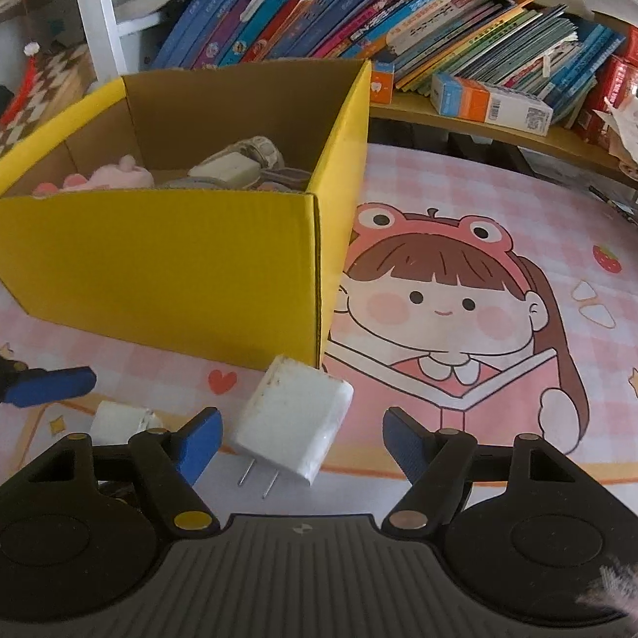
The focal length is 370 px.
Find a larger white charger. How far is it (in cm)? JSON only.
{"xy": [294, 425], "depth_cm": 15.8}
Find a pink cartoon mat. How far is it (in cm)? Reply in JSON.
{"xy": [459, 304], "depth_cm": 22.7}
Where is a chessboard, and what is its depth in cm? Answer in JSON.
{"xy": [52, 83], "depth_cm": 33.5}
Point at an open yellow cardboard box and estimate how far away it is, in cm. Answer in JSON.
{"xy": [174, 259], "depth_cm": 14.0}
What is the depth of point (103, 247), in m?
0.14
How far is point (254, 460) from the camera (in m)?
0.17
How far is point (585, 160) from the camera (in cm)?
30.4
